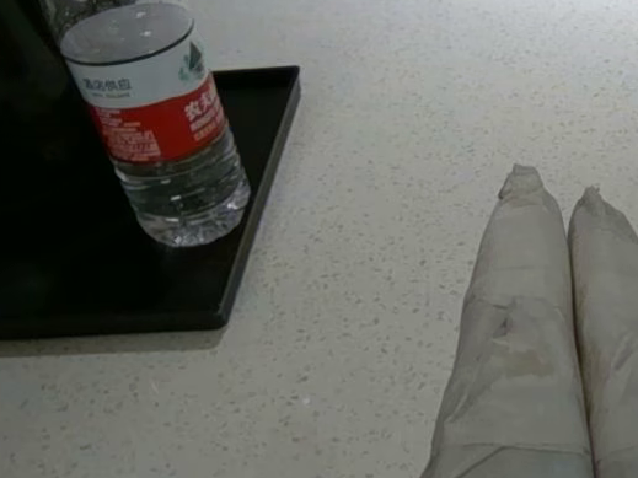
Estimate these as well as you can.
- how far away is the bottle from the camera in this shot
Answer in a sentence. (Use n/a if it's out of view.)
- The camera sees the bottle at a depth of 40.0 centimetres.
